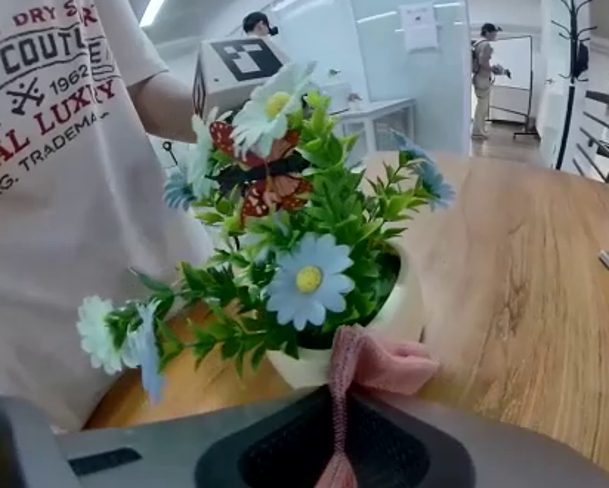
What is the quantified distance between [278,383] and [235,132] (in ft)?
0.588

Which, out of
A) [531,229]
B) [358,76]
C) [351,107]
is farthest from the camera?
[358,76]

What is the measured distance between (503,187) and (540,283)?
216 millimetres

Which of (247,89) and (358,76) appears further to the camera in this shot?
(358,76)

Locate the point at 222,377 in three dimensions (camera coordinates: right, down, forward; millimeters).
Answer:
(-84, 126, 192)

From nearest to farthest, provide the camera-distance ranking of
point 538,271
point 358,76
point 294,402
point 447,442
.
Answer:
1. point 447,442
2. point 294,402
3. point 538,271
4. point 358,76

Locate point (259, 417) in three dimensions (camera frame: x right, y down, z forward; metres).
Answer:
(-0.018, 0.061, 0.066)

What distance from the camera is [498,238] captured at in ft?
0.673

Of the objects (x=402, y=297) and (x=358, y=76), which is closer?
(x=402, y=297)

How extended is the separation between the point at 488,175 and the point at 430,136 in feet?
7.441

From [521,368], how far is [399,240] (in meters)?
0.189

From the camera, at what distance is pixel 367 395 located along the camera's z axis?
0.081 m

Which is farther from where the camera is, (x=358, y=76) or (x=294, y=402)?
(x=358, y=76)

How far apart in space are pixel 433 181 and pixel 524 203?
0.271 metres

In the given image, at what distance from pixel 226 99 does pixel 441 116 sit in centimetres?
253.4

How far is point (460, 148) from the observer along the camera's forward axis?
193.8 cm

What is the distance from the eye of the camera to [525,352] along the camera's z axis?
0.107 metres

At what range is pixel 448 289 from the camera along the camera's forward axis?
18.1cm

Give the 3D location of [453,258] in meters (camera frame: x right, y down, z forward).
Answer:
(0.159, 0.011, 0.209)

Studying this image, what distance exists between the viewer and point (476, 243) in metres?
0.213

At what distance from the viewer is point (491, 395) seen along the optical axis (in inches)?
3.87

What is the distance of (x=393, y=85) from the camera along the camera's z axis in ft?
6.640

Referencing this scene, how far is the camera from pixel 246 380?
0.595 feet
